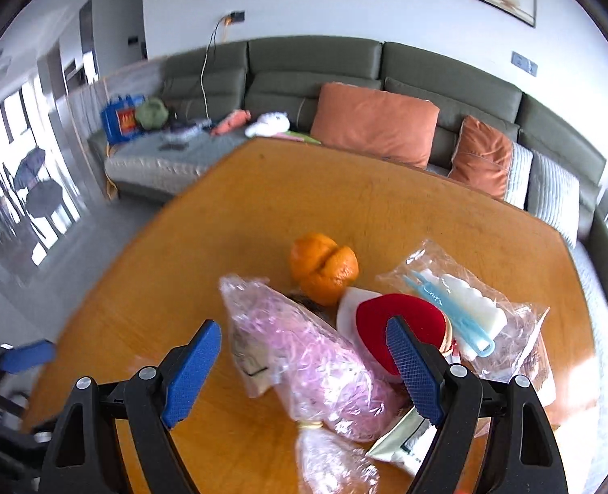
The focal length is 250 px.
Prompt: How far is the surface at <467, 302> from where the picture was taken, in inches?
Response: 6.7 in.

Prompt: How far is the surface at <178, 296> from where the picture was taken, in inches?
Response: 8.9 in.

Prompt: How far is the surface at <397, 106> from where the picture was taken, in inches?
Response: 36.2 in.

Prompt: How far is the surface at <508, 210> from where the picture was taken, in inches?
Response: 14.5 in.

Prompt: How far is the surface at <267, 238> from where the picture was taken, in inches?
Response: 11.4 in.

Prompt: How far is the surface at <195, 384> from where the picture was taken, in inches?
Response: 3.0 in.

